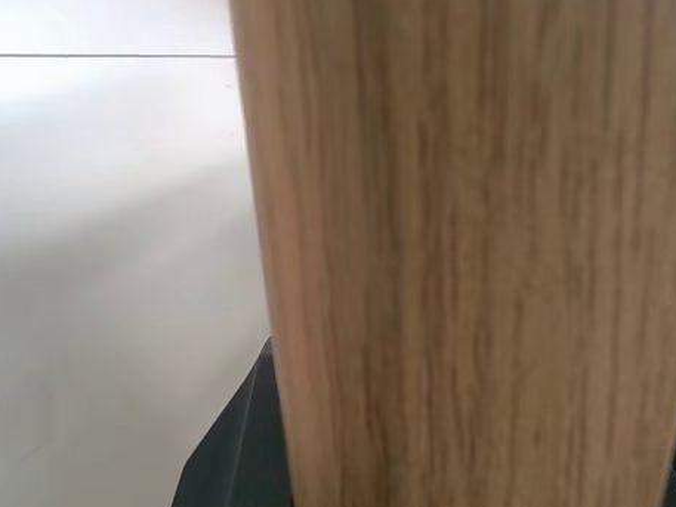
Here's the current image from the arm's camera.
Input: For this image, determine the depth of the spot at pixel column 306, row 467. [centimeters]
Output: 5.6cm
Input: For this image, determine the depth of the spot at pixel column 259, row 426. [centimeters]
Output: 6.9cm
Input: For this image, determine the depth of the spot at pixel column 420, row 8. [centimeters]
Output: 5.1cm
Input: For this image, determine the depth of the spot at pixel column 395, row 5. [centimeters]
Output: 5.1cm
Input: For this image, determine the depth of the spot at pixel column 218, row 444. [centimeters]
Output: 7.0cm
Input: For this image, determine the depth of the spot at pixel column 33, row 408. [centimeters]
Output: 18.6cm
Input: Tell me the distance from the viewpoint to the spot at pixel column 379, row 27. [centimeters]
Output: 5.2cm
